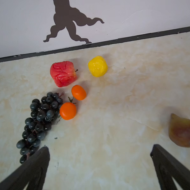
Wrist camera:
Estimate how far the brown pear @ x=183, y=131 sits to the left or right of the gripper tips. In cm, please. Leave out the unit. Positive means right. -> 14.6
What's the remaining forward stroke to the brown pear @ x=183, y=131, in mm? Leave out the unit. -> 77
